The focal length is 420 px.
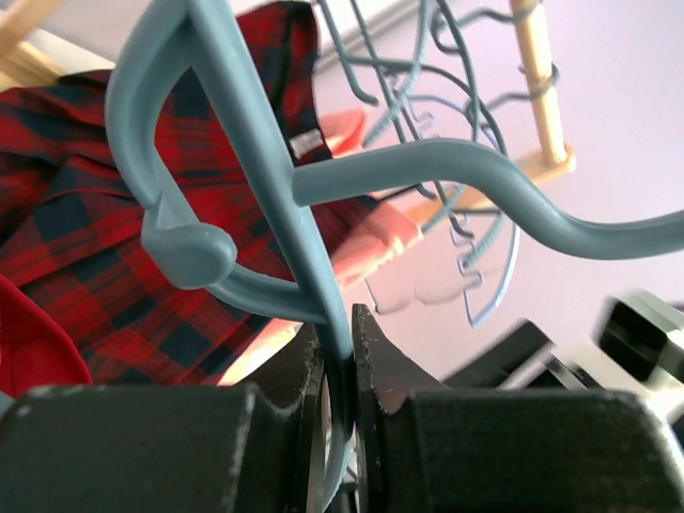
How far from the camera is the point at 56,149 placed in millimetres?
442

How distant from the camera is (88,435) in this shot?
0.031m

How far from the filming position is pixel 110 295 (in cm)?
40.8

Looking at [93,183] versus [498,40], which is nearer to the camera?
[93,183]

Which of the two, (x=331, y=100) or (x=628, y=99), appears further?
(x=331, y=100)

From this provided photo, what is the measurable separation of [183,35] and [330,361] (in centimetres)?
6.8

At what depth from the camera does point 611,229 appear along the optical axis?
3.20 inches

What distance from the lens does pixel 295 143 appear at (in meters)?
0.561

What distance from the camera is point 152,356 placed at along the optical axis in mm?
441

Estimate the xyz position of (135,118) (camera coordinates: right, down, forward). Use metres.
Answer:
(-0.040, -0.026, 0.078)

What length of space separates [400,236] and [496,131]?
176 millimetres

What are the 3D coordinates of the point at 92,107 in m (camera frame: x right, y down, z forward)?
(-0.294, -0.173, 0.481)

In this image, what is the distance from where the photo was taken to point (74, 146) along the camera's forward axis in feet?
1.468

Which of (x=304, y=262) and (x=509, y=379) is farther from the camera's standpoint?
(x=509, y=379)

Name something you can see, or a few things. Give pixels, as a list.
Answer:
- hanger (251, 128)

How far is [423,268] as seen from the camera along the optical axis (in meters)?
0.825

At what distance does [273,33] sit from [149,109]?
18.95 inches

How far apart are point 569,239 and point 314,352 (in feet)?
0.194
